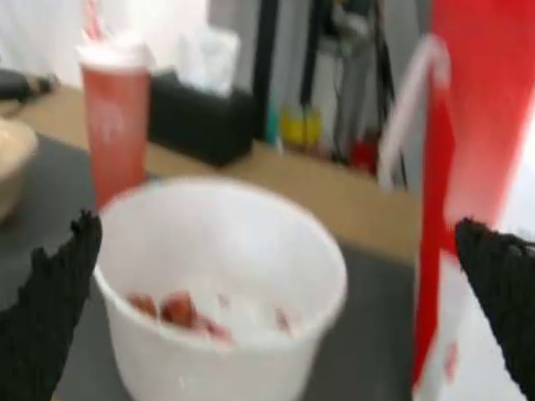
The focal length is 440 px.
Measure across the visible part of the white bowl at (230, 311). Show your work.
True size ≈ 17.7 cm
Opposite edges: (104, 299), (334, 321)
Apparent size = √((334 - 104)² + (321 - 299)²) = 231 px
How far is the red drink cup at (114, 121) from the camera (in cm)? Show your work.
True size ≈ 7.1 cm
Opposite edges: (86, 124), (148, 118)
Apparent size = √((148 - 86)² + (124 - 118)²) = 62 px
Depth = focal length × true size / apparent size = 440 × 7.1 / 62 = 50.4 cm
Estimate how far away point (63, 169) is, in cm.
70.5
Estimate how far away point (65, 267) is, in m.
0.098
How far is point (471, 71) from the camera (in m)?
0.333
